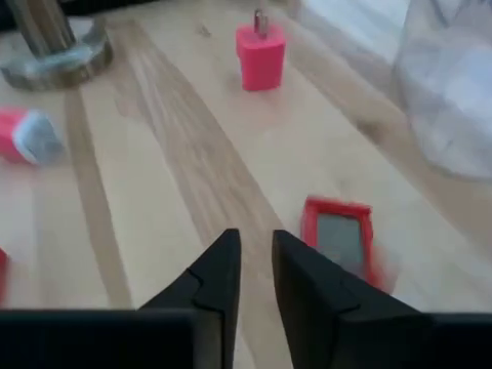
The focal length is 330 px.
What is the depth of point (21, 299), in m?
0.169
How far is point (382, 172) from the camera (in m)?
0.213
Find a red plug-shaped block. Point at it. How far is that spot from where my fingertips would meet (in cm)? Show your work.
Where the fingertips would meet: at (257, 242), depth ≈ 10.9 cm
Red plug-shaped block: at (258, 51), depth ≈ 24.8 cm
Forward = object depth − fingertip depth = 24.8 − 10.9 = 13.9 cm
Right of the fingertips ≈ 1.4 cm
Down from the fingertips ≈ -11.9 cm
Distance = √(forward² + right² + down²) = √(13.9² + 1.4² + (-11.9)²) = 18.4 cm
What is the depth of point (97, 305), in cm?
16.6
